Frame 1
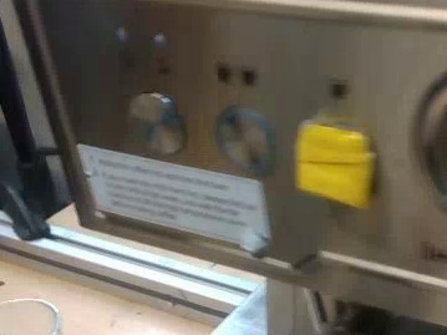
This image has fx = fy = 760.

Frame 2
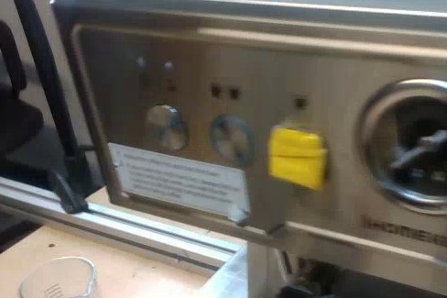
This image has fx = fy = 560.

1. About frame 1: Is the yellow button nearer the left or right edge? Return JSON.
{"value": "right"}
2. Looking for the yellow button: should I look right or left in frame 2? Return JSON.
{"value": "right"}
